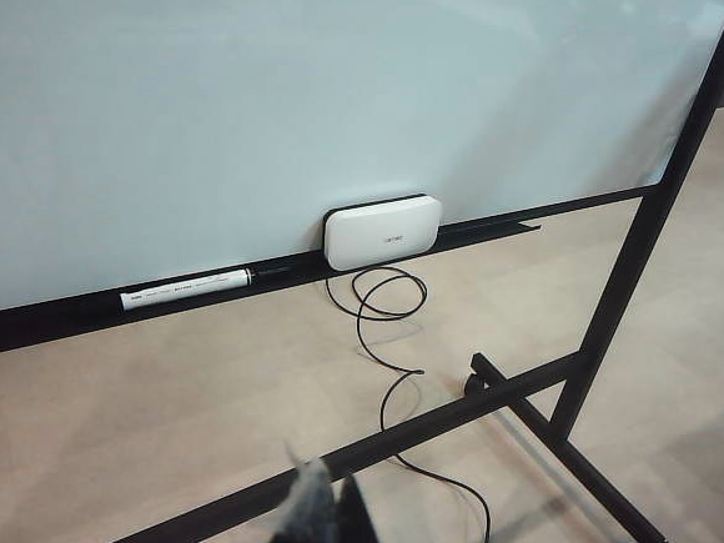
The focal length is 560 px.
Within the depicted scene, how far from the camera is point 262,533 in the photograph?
3.461 ft

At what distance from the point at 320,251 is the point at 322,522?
0.486 m

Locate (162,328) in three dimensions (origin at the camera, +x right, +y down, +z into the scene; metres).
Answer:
(-0.513, 0.148, 1.494)

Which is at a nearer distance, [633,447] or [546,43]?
[546,43]

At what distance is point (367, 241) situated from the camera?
0.558m

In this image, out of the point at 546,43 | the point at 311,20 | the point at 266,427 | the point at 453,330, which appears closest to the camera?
the point at 311,20

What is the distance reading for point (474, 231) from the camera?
655 millimetres

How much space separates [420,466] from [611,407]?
528 millimetres

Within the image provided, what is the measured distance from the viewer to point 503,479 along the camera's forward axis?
1.179 metres

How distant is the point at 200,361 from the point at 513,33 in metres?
1.110

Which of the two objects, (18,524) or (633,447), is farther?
(633,447)

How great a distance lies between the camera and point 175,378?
1350 mm

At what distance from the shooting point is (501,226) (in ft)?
2.218

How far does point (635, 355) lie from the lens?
1.551m

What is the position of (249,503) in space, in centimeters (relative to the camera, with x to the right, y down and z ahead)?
(-14.3, 29.5, 73.4)

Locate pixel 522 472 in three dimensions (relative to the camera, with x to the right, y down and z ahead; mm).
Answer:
(340, 427, 1196)

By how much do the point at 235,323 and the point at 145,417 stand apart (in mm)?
353

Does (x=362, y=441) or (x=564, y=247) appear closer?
(x=362, y=441)

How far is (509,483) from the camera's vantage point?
3.850ft

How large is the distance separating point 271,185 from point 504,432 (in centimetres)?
98.7

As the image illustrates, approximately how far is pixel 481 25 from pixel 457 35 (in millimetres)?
27

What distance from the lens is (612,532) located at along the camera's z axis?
1096 mm

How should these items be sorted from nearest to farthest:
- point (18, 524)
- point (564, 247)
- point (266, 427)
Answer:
point (18, 524), point (266, 427), point (564, 247)
